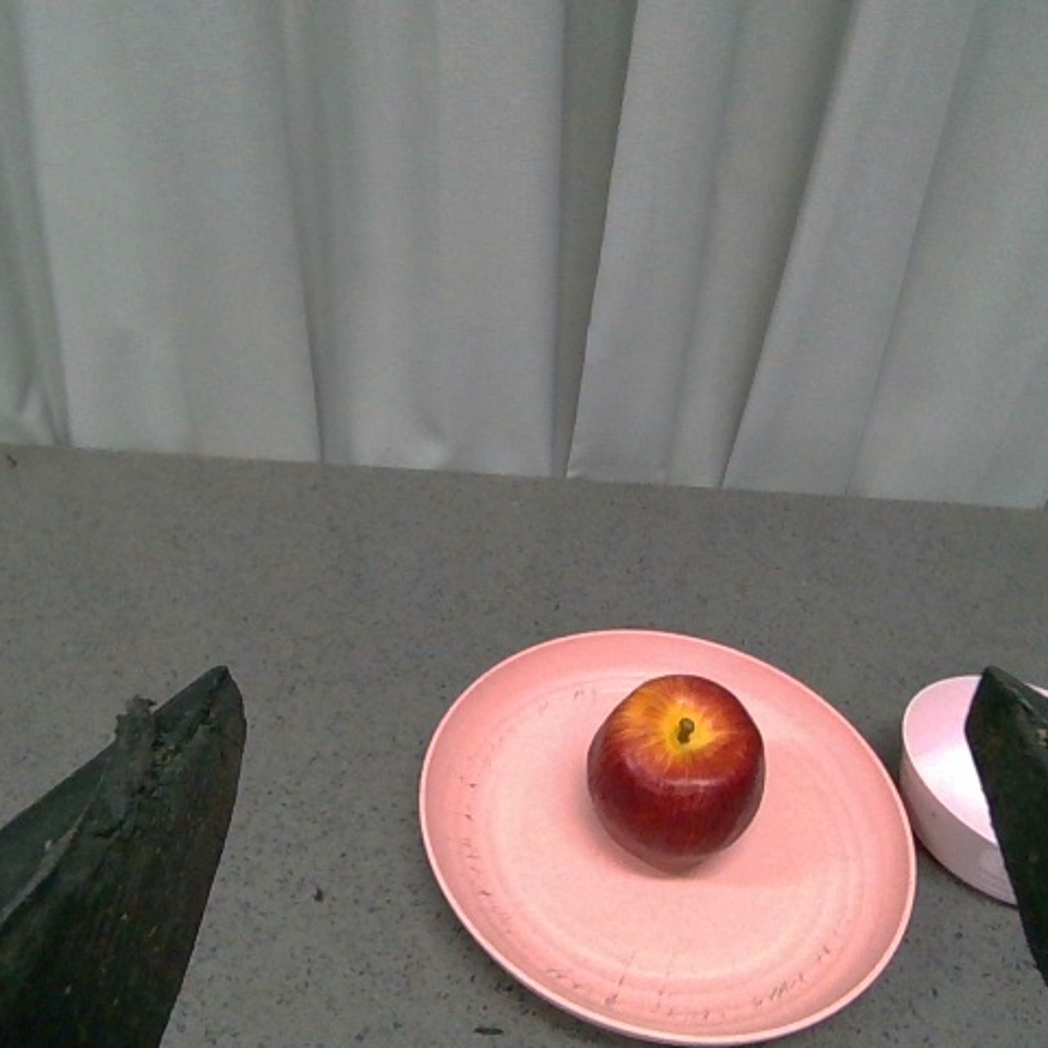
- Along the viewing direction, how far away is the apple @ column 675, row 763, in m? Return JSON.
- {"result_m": 0.370}
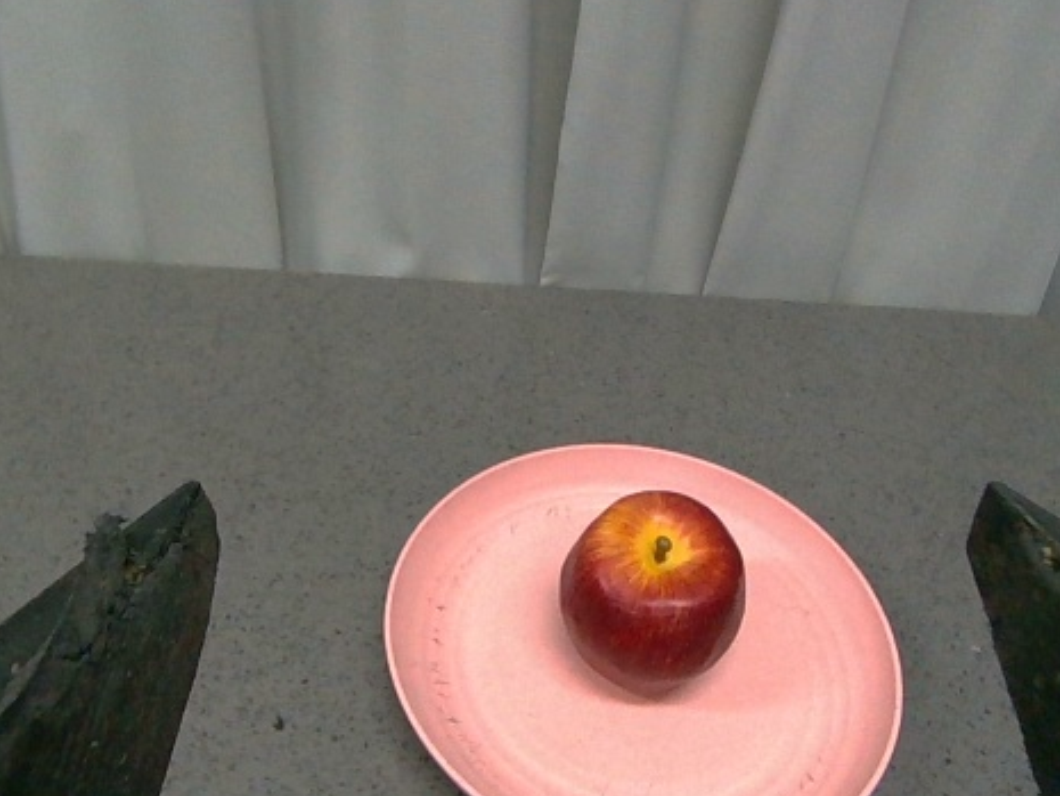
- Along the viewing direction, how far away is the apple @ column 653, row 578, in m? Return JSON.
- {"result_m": 0.371}
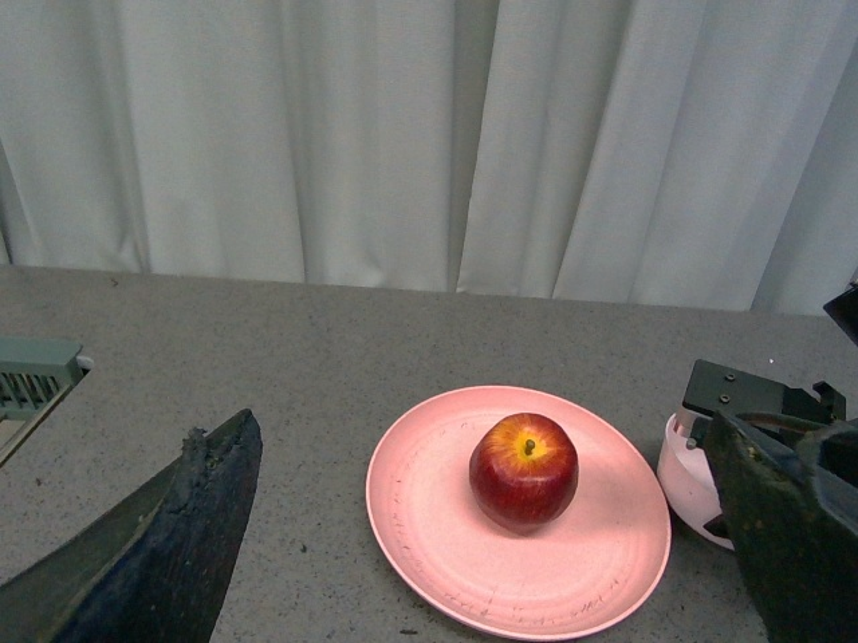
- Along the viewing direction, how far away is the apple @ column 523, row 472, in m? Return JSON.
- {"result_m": 0.365}
